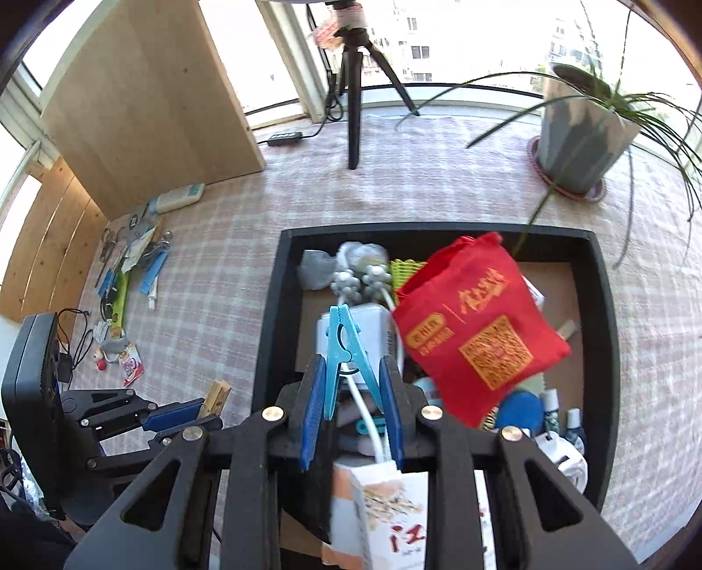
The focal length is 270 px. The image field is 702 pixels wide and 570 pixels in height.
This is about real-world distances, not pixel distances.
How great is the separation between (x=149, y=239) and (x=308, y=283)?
31.4cm

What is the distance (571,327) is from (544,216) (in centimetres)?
12.7

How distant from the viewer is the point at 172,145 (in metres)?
0.31

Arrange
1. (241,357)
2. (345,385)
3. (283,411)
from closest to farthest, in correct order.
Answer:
(283,411) < (345,385) < (241,357)

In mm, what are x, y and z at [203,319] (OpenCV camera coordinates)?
(-180, 34, 292)

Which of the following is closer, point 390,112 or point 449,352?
point 449,352

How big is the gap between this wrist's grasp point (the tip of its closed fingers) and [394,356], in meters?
0.07

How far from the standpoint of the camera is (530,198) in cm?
24.7

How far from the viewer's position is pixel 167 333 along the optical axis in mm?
299

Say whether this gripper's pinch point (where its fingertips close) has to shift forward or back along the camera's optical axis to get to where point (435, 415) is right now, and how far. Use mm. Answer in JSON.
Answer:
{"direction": "back", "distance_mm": 53}

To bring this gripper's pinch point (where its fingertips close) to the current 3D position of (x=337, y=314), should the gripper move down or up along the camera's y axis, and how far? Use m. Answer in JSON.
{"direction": "up", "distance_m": 0.026}

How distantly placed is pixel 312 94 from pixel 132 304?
17.43 inches

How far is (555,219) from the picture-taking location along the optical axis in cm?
23.3

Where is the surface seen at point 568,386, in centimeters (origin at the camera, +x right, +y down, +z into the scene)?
(19.7, 8.6, 17.5)

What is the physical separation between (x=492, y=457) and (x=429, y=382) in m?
0.11

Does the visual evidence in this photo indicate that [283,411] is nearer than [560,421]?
Yes

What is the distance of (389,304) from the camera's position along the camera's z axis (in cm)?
20.9

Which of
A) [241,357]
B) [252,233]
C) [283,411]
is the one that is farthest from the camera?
[252,233]

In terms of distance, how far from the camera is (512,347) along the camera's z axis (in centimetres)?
13.6

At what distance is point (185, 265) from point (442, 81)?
0.49 m

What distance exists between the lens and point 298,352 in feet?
0.80

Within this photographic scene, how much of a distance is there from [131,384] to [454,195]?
50.4 cm

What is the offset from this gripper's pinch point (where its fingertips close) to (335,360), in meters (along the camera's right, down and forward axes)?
(-0.009, -0.005, -0.006)

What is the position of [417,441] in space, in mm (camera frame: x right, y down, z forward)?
(19, 45, 70)

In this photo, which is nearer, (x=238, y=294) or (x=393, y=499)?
(x=393, y=499)

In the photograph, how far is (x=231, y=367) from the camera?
0.26 meters

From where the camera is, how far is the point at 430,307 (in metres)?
0.17
